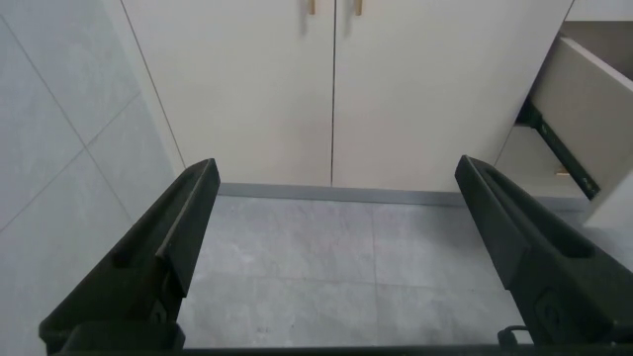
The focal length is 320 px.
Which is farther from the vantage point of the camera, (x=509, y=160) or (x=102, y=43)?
(x=509, y=160)

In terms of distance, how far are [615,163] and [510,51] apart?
0.895 ft

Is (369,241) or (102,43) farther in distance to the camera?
(369,241)

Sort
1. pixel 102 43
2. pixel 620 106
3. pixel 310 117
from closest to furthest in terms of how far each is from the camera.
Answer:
pixel 620 106, pixel 102 43, pixel 310 117

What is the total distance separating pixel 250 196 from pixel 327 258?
324mm

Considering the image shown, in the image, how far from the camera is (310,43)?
62.6cm

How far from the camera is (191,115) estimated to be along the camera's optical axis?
2.486 feet

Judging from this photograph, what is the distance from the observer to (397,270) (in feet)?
2.831

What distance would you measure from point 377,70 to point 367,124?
13.3 cm

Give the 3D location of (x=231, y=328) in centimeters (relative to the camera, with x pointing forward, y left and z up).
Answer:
(75.5, 19.9, -34.5)

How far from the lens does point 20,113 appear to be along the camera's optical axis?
431 mm

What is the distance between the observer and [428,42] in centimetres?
61.1

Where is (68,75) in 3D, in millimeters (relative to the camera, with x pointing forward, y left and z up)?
(511, 398, 172)

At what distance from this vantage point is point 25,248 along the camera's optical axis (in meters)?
0.445

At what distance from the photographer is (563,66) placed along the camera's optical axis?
1.931ft

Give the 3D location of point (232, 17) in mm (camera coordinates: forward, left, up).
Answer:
(596, 155, 308)

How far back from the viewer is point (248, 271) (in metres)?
0.856

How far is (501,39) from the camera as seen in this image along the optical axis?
0.600 meters

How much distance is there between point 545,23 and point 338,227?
0.667m

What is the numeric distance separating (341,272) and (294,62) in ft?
1.763

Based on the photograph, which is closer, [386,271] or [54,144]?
[54,144]

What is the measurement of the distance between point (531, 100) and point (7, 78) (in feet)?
2.996

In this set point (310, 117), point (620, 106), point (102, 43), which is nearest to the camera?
point (620, 106)
